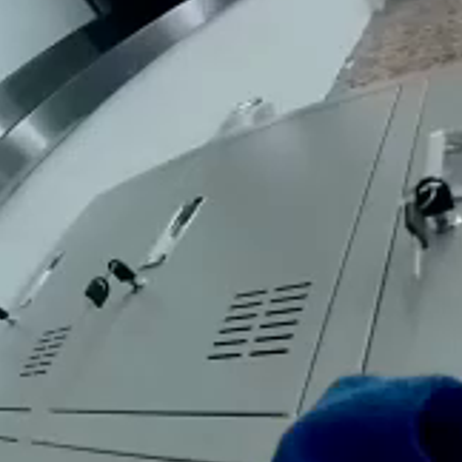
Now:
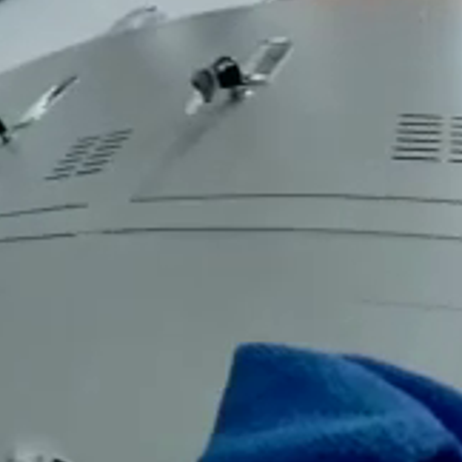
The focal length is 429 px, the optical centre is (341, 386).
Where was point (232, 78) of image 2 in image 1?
[441, 203]
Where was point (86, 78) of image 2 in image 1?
[211, 199]
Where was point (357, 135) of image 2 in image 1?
out of view
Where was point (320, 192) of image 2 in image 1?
out of view
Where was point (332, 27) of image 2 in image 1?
out of view
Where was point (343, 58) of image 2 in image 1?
out of view
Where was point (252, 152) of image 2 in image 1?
out of view
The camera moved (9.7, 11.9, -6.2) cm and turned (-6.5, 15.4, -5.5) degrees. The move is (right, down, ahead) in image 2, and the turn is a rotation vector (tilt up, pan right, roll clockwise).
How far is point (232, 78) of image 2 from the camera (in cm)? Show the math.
In image 1: (441, 203)
Lens distortion: too large to triangulate
Depth by eye: about 30.8 cm
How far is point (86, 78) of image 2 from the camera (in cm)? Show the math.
In image 1: (211, 199)
Lens distortion: too large to triangulate
Depth by eye: about 43.3 cm
